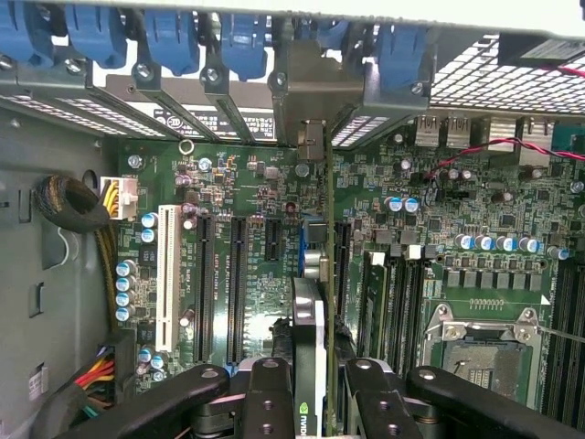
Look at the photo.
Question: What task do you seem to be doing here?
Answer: Installing or removing a graphics card

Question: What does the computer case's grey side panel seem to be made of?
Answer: It seems to be made of metal.

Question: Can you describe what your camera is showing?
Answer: The inside of an open computer case is visible, with a green motherboard, expansion slots, cables, and black gripper fingers around an upright card.

Question: Which is at less depth: point [29, 219] or the green motherboard at [248, 183]?
Answer: Point [29, 219].

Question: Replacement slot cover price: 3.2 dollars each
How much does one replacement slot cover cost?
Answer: 3.2 dollars

Question: Looking at this photo, what's the depth of the processor socket at [480, 343] in centimetres? Roughly is fine. Spell it out.
Answer: Twenty-three centimetres.

